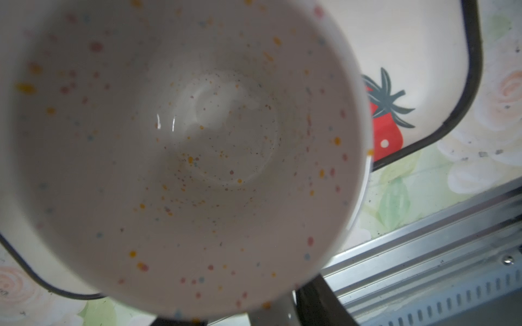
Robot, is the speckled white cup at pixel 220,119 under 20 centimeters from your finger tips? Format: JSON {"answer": true}
